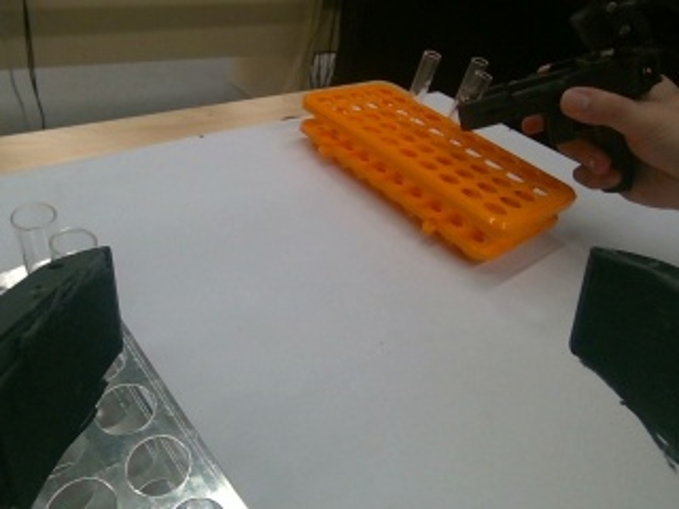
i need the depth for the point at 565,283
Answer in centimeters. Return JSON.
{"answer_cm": 39.0}

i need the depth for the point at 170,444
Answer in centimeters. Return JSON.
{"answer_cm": 14.5}

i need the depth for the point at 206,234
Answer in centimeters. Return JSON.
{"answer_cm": 33.8}

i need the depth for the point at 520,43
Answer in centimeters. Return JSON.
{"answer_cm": 118.2}

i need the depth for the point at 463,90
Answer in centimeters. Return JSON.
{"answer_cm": 43.4}

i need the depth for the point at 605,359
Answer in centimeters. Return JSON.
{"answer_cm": 9.1}

